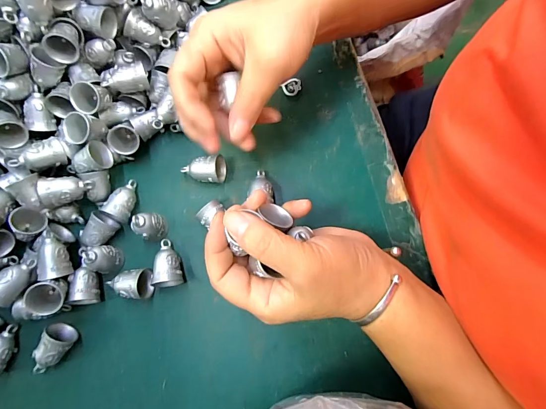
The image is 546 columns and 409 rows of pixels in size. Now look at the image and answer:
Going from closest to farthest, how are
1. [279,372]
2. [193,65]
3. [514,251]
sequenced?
[514,251] → [193,65] → [279,372]

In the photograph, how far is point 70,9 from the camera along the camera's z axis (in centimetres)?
27.3

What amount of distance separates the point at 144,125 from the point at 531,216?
28.1cm

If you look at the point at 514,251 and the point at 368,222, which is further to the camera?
the point at 368,222

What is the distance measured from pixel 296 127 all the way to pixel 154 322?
8.13 inches

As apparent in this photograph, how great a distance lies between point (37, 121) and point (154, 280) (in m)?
0.170

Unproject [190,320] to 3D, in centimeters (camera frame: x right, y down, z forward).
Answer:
(-6.8, 9.5, 27.0)

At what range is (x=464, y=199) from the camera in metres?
0.192

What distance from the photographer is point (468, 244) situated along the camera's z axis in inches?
7.40

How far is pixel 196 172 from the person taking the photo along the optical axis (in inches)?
11.08

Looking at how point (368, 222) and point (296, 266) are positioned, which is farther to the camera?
point (368, 222)

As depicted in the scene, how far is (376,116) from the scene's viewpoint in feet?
0.983

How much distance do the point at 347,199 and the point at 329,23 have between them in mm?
136

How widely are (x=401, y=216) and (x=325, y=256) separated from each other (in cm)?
12.7

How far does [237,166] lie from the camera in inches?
11.60

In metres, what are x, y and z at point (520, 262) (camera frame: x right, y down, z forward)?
(0.118, 0.028, 0.156)

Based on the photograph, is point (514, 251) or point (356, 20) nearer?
point (514, 251)

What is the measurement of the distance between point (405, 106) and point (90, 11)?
0.338 meters

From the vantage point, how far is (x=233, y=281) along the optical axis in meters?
0.199

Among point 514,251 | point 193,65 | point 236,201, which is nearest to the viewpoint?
point 514,251

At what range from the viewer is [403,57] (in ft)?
1.380

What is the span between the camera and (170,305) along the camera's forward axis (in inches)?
10.63

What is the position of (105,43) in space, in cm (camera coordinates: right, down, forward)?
(-14.2, -13.6, 27.9)
